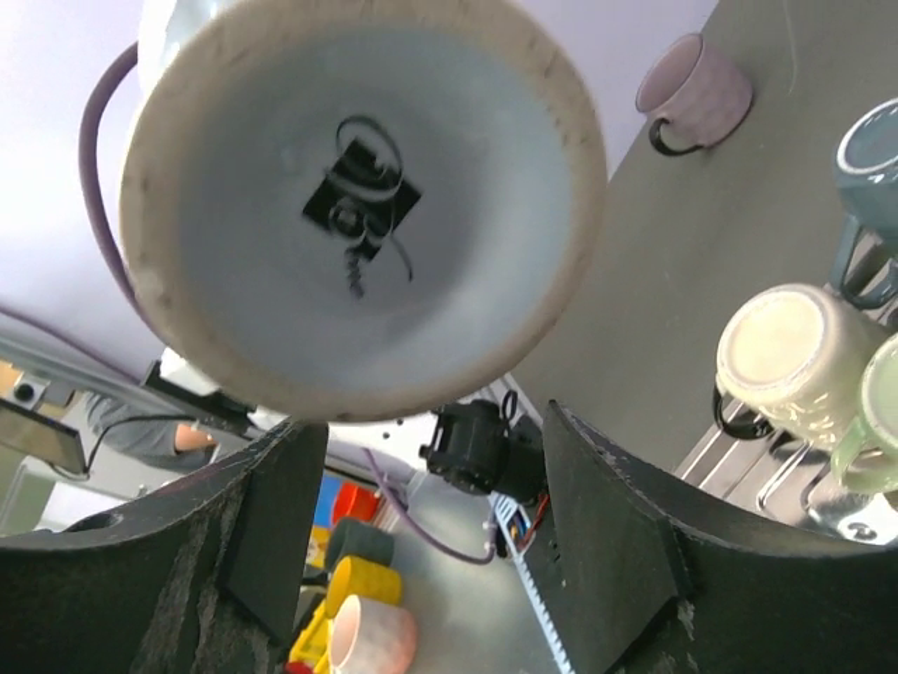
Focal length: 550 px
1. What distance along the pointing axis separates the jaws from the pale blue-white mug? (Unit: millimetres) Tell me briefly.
About 197 millimetres, forward only.
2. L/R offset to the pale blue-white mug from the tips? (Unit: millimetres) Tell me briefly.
Something like 239 millimetres to the right.
